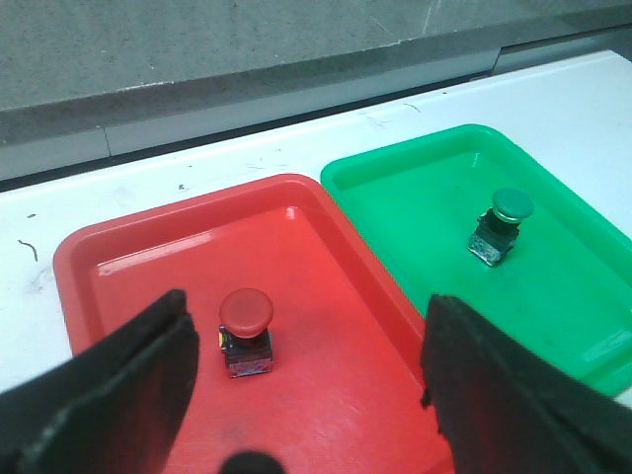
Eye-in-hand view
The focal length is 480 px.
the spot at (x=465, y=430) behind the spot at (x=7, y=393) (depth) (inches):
1
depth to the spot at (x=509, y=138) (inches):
24
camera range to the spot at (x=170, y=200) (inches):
20
